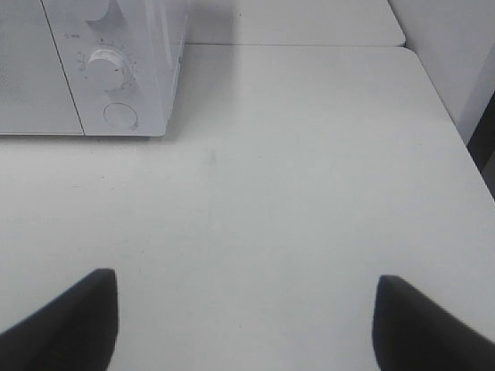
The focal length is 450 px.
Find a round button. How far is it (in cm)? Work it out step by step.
Pixel: (120, 116)
Endpoints: (104, 115), (136, 115)
Apparent size = 136 - 104 = 32 px
Actual size: about 3.5 cm
Depth = focal length * actual size / apparent size = 450 * 3.5 / 32 = 49.2 cm
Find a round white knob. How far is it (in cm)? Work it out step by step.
Pixel: (109, 71)
Endpoints: (93, 82), (122, 56)
Apparent size = sqrt((122 - 93)^2 + (82 - 56)^2) = 39 px
Actual size: about 3.9 cm
Depth = focal length * actual size / apparent size = 450 * 3.9 / 39 = 45.0 cm
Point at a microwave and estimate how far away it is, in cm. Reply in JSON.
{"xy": [63, 61], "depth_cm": 44.0}
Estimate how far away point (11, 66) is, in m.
0.443
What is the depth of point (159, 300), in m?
0.385
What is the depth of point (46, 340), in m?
0.082
